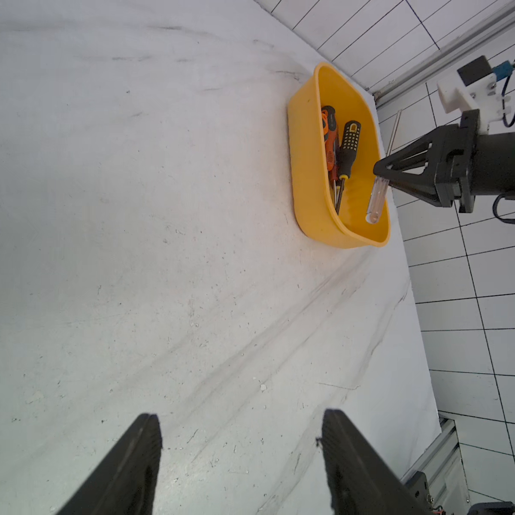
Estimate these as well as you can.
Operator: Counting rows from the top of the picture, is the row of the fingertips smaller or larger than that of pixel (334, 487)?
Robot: The row number is smaller for the fingertips.
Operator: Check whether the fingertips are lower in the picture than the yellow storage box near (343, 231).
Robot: Yes.
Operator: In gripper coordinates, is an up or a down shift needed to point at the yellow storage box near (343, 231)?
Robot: You'd move down.
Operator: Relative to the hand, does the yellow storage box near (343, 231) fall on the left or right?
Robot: Right, that's it.
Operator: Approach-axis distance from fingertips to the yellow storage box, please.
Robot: Roughly 31.6 cm ahead of the tips.
